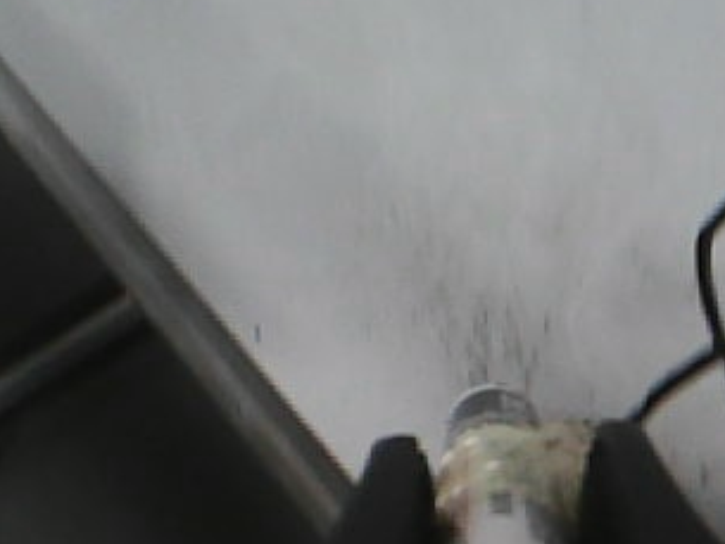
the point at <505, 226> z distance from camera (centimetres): 25.3
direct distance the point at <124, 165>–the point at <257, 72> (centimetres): 7.4
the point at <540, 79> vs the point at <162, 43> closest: point at <540, 79>
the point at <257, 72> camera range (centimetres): 31.0
